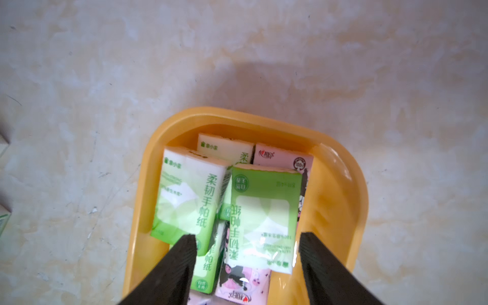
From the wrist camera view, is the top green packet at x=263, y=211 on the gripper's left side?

no

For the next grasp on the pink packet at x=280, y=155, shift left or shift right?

right

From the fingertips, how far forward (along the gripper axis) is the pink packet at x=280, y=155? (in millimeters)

72mm

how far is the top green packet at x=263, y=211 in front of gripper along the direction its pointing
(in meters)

0.033m

